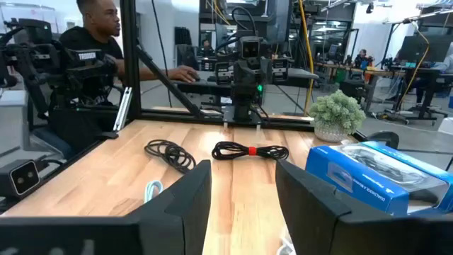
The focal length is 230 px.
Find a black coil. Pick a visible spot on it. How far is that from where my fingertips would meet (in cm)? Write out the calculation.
Where the fingertips would meet: pixel (248, 167), depth ≈ 10.9 cm
Black coil: pixel (175, 156), depth ≈ 50.0 cm
Forward = object depth - fingertip depth = 50.0 - 10.9 = 39.1 cm
Right of the fingertips ≈ -12.2 cm
Down from the fingertips ≈ 4.1 cm
Distance = sqrt(forward^2 + right^2 + down^2) = sqrt(39.1^2 + (-12.2)^2 + 4.1^2) = 41.2 cm
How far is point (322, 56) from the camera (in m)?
5.070
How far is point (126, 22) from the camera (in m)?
0.684
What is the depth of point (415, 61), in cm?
408.6
